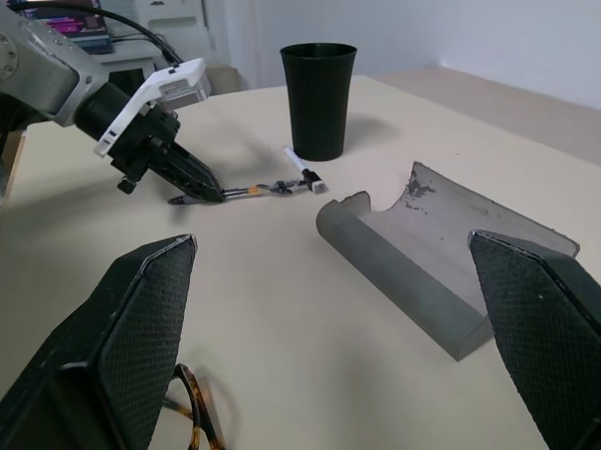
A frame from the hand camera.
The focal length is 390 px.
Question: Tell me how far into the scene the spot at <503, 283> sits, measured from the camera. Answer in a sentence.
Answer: From the viewpoint of this photo, the spot at <503, 283> is 3.4 inches away.

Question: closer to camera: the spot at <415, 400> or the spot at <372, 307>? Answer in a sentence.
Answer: Looking at the spot at <415, 400> and the spot at <372, 307>, what sits nearer the lens is the spot at <415, 400>.

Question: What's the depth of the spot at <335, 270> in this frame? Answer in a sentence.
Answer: From where the picture was taken, the spot at <335, 270> is about 11.7 inches away.

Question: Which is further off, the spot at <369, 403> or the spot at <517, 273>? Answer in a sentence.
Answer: From the camera's viewpoint, the farther of the spot at <369, 403> and the spot at <517, 273> is the spot at <369, 403>.

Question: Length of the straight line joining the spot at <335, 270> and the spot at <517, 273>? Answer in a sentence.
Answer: The spot at <335, 270> and the spot at <517, 273> are 8.6 inches apart.

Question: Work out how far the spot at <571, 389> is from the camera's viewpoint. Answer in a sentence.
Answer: From the viewpoint of this photo, the spot at <571, 389> is 2.6 inches away.

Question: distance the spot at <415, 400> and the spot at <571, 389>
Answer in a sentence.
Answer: The spot at <571, 389> lies at a distance from the spot at <415, 400> of about 6.1 inches.

